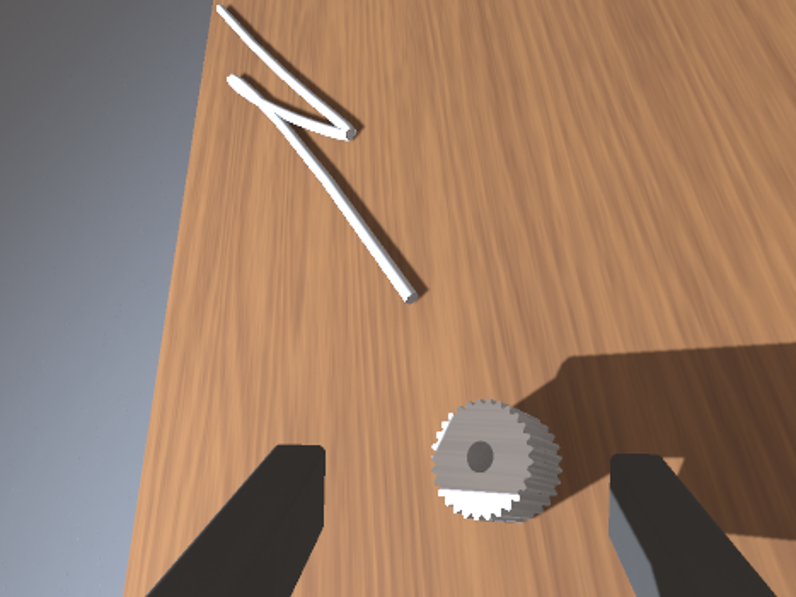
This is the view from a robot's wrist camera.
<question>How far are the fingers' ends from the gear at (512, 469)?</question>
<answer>roughly 0.013 meters</answer>
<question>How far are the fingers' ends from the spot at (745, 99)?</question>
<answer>roughly 0.149 meters</answer>
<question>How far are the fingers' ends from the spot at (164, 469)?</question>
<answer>roughly 0.160 meters</answer>
